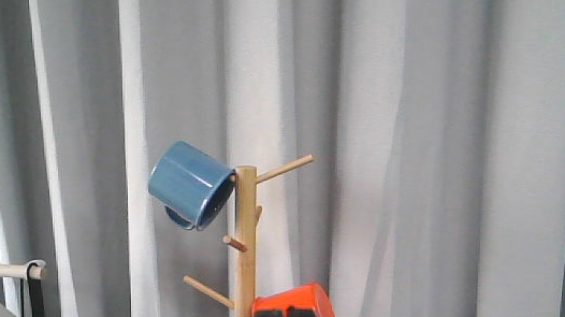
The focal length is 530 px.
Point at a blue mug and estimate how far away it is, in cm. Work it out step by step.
Location: (191, 183)
Edges: (153, 167), (222, 207)
Size in the image = sqrt((222 - 153)**2 + (207 - 167)**2) = 80 px
True size ~ 8.3 cm
Depth = focal length * true size / size in the image = 530 * 8.3 / 80 = 55.0 cm
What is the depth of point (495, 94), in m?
0.588
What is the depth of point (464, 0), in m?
0.578
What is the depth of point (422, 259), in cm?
64.8
